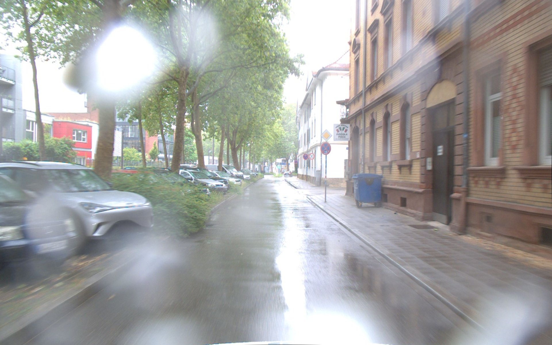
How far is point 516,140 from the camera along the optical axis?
8720 mm

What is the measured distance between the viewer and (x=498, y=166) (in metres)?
9.25

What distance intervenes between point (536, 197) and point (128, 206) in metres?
7.32

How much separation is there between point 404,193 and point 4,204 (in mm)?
12483

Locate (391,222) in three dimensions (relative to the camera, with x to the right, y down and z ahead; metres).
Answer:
(3.16, 1.43, 13.18)

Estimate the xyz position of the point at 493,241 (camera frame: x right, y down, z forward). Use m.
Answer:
(4.32, 1.38, 9.42)

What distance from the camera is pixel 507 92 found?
911cm

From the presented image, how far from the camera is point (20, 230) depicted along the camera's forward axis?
622 centimetres

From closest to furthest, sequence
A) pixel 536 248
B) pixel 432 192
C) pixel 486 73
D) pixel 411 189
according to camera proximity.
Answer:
1. pixel 536 248
2. pixel 486 73
3. pixel 432 192
4. pixel 411 189

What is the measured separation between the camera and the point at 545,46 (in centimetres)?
805

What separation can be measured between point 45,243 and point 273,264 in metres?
3.28

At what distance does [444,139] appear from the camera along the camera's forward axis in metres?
12.8

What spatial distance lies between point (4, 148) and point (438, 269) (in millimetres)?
40827

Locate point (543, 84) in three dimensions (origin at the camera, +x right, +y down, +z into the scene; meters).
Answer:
(4.67, -1.44, 8.23)

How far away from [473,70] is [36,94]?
76.4 feet

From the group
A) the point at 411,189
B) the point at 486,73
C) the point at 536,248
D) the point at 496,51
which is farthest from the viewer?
the point at 411,189

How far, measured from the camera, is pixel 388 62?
1885cm

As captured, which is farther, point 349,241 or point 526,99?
point 349,241

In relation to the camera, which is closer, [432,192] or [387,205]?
[432,192]

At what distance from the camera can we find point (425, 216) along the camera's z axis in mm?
13495

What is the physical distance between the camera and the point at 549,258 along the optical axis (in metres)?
7.51

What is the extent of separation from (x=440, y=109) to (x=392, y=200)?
5.14m

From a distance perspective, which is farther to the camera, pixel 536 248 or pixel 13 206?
pixel 536 248
